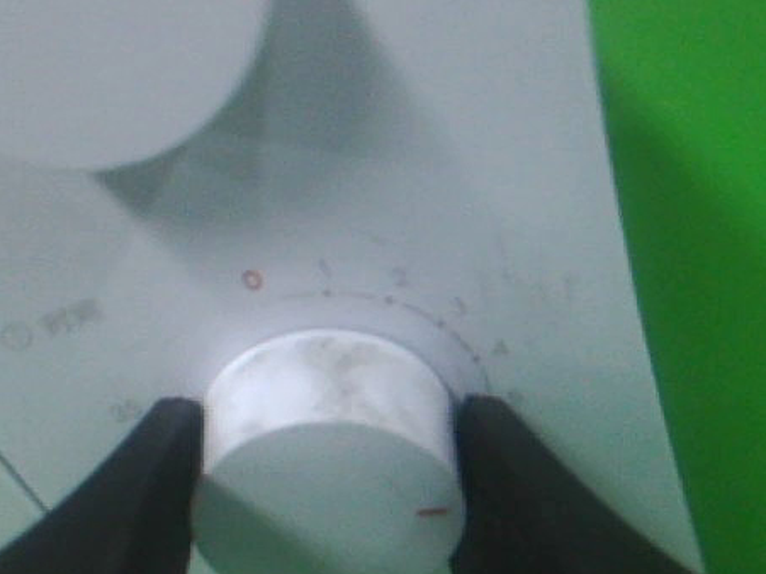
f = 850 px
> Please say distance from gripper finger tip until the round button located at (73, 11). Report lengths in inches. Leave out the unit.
2.8
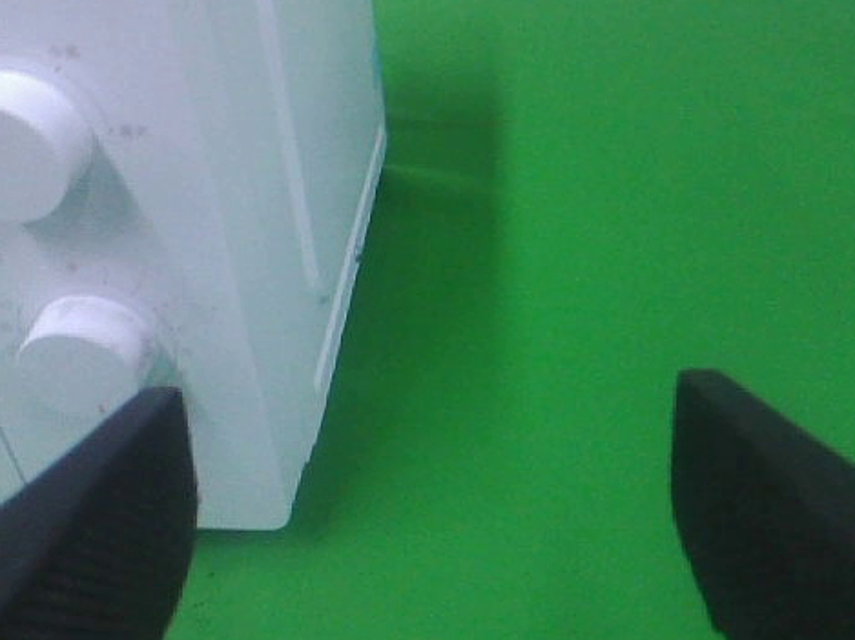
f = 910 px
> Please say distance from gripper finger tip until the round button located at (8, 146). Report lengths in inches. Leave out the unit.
6.2
